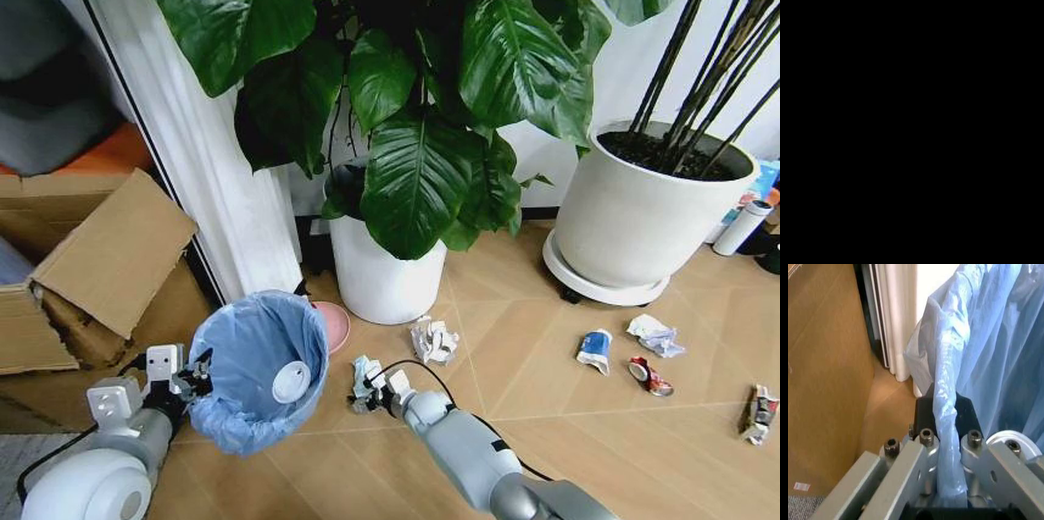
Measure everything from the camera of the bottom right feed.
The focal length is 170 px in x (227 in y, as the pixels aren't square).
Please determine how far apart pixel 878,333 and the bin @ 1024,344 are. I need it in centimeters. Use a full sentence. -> The distance separating pixel 878,333 and the bin @ 1024,344 is roughly 55.2 cm.
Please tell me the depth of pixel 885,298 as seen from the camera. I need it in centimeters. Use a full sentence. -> The camera is separated from pixel 885,298 by 47.5 cm.
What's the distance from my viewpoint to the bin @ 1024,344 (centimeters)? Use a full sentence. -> Along the camera's viewing axis, the bin @ 1024,344 is 19.5 cm out.
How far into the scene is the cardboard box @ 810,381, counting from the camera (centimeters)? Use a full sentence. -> Along the camera's viewing axis, the cardboard box @ 810,381 is 29.8 cm out.
